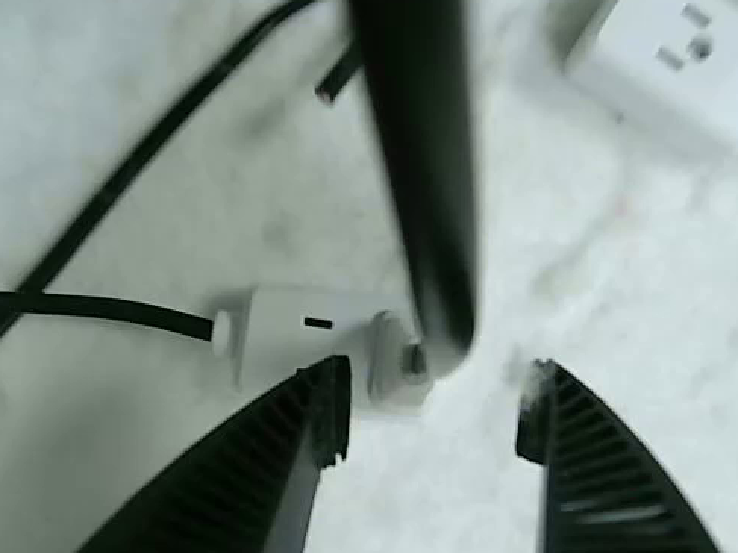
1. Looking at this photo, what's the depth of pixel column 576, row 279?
Looks like 17.2 cm.
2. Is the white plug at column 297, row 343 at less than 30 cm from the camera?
Yes.
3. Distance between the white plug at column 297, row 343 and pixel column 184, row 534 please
roughly 7.9 cm
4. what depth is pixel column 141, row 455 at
Its depth is about 17.0 cm.
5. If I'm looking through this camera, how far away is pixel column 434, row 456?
About 17.0 cm.
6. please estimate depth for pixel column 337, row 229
That's 17.3 cm.
